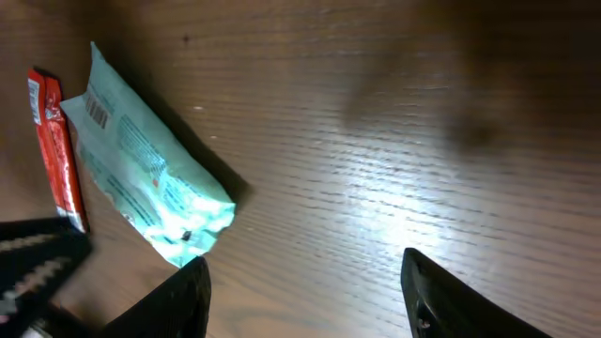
Q1. answer left or right: which way must the red bar move to be horizontally centred in the image?
A1. right

Q2. Which way sideways should the pouch move so that it sits halfway across the photo horizontally?
A2. right

